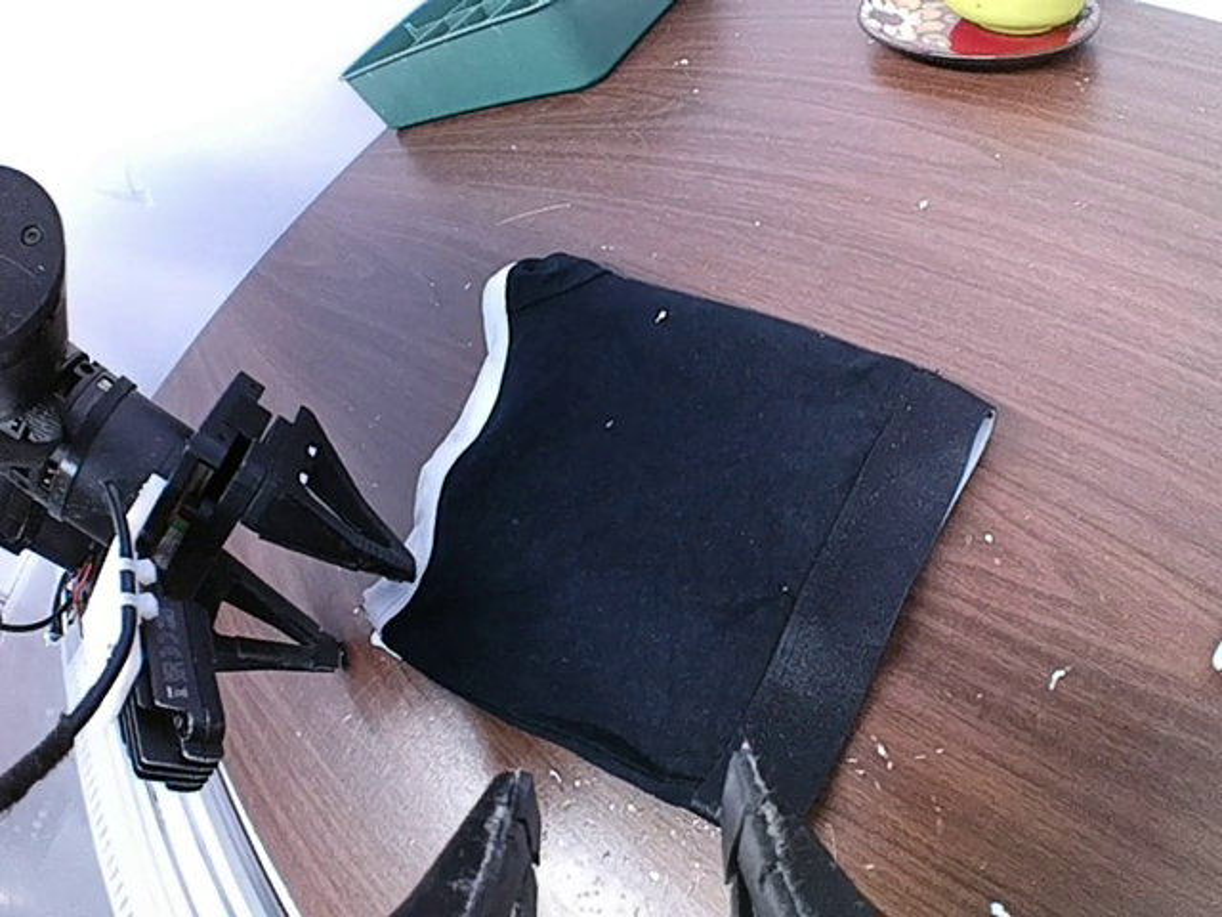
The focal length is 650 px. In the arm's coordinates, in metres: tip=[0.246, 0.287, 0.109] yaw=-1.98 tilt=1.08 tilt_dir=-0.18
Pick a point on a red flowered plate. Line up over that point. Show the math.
Red flowered plate: pixel (927, 29)
Where the gripper would land: (766, 819)
Gap right in the picture ≈ 0.180 m
Gap up in the picture ≈ 0.389 m
Picture right, in the arm's axes = (cos(yaw), sin(yaw)) = (cos(-1.98), sin(-1.98)) = (-0.398, -0.917)
Picture up, in the arm's axes = (-sin(yaw), cos(yaw)) = (0.917, -0.398)
Move = gap right × picture right + gap up × picture up = 0.180 × (-0.398, -0.917) + 0.389 × (0.917, -0.398) = (0.285, -0.320) m
Goal = tip + move = (0.246, 0.287) + (0.285, -0.320) = (0.531, -0.033) m
Distance to move = √(0.285² + (-0.320)²) = 0.429 m
Lined up to begin with (within 0.02 m)? 0.429 ≥ 0.02, so no
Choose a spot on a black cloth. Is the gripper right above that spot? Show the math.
Black cloth: pixel (694, 511)
Where the gripper would land: (766, 819)
Gap right in the picture ≈ -0.013 m
Gap up in the picture ≈ 0.106 m
Picture right, in the arm's axes = (cos(yaw), sin(yaw)) = (cos(-1.98), sin(-1.98)) = (-0.398, -0.917)
Picture up, in the arm's axes = (-sin(yaw), cos(yaw)) = (0.917, -0.398)
Move = gap right × picture right + gap up × picture up = -0.013 × (-0.398, -0.917) + 0.106 × (0.917, -0.398) = (0.102, -0.030) m
Goal = tip + move = (0.246, 0.287) + (0.102, -0.030) = (0.348, 0.257) m
Distance to move = √(0.102² + (-0.030)²) = 0.106 m
Lined up (within 0.02 m)? 0.106 ≥ 0.02, so no
